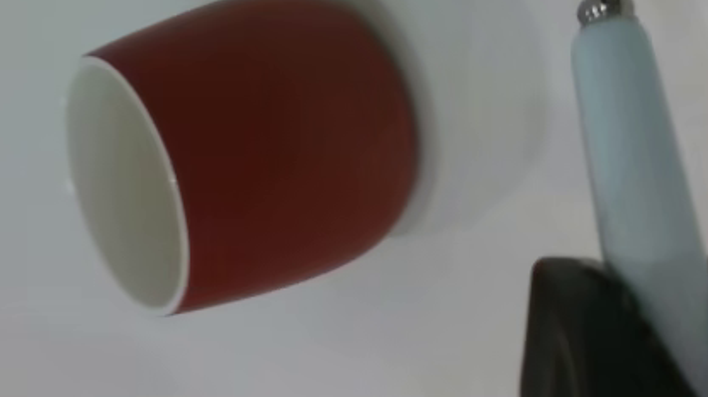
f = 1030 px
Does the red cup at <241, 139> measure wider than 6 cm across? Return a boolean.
true
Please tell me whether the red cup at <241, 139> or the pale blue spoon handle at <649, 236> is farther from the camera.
red cup
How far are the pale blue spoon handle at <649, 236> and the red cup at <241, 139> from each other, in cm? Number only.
17.4
